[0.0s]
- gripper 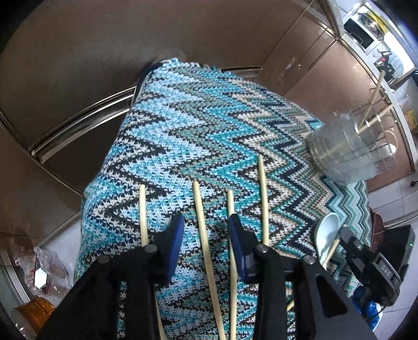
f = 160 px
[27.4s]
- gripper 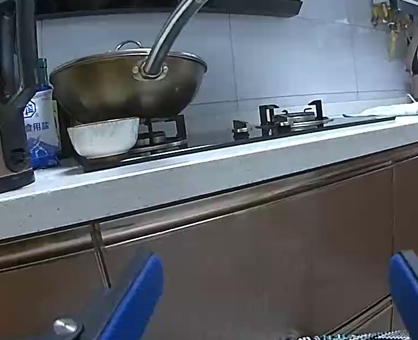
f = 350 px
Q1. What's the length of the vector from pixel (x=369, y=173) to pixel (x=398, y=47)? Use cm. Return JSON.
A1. {"value_cm": 118.4}

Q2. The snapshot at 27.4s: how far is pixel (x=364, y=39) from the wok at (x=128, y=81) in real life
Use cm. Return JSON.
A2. {"value_cm": 120.7}

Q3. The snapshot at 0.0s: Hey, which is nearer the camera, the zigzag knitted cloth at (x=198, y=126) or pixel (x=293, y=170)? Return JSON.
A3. {"value": "zigzag knitted cloth at (x=198, y=126)"}

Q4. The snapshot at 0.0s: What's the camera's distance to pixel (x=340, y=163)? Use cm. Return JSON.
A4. {"value_cm": 17.6}

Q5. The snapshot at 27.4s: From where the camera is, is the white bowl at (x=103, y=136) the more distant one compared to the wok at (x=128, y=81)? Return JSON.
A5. {"value": false}

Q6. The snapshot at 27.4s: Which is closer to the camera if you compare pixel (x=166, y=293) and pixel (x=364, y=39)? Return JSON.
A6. {"value": "pixel (x=166, y=293)"}

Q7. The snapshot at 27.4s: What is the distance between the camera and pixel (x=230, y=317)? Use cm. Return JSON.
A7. {"value_cm": 50.2}

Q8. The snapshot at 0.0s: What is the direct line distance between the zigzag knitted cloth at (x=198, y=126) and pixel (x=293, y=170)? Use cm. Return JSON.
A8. {"value_cm": 13.3}

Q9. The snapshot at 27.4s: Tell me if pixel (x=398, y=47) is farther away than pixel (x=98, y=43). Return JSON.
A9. {"value": true}

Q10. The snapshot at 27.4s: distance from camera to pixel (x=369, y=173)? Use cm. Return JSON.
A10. {"value_cm": 60.6}

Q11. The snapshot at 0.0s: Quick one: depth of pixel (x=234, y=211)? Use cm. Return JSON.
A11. {"value_cm": 14.5}

